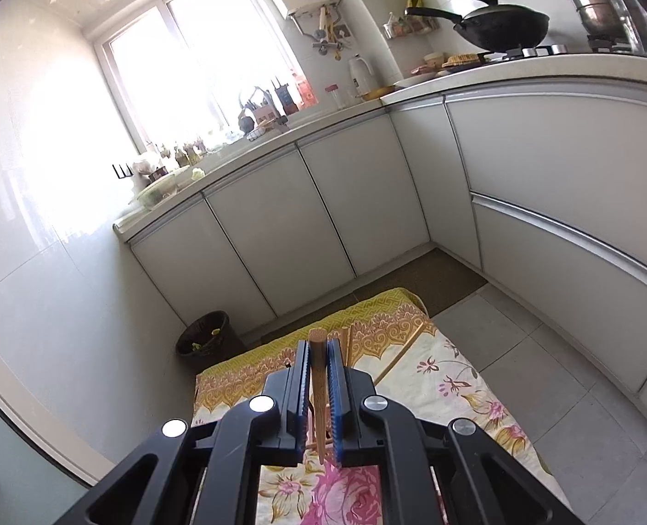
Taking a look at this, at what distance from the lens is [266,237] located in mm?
1121

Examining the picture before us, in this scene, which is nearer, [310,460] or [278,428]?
[278,428]

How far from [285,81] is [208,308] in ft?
4.399

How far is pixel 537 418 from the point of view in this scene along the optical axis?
49.6 cm

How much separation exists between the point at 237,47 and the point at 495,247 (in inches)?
69.25

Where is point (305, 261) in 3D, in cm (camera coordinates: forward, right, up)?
(120.1, -7.6, 0.4)

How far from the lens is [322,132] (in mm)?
1015

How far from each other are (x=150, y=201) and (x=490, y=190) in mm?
1374

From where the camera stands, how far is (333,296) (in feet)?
4.275

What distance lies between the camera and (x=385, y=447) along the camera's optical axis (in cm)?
6.1

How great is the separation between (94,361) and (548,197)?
1.234 metres

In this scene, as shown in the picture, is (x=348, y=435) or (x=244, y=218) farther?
(x=244, y=218)

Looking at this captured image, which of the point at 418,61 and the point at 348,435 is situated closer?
the point at 348,435

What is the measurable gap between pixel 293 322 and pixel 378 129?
3.078 feet

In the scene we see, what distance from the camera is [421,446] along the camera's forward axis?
0.059 metres

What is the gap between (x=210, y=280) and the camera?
3.713 feet

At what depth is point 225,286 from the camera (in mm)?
1158

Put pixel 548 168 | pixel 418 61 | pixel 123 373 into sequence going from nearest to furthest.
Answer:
pixel 548 168 → pixel 123 373 → pixel 418 61

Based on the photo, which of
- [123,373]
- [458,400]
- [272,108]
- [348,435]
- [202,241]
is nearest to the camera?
[348,435]

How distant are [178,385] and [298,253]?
0.722 metres

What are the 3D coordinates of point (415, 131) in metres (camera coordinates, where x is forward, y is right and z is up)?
(0.929, 0.340, 0.489)

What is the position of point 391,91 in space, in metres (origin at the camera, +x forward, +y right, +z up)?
(1.199, 0.339, 0.856)

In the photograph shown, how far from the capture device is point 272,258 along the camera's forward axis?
3.802 feet
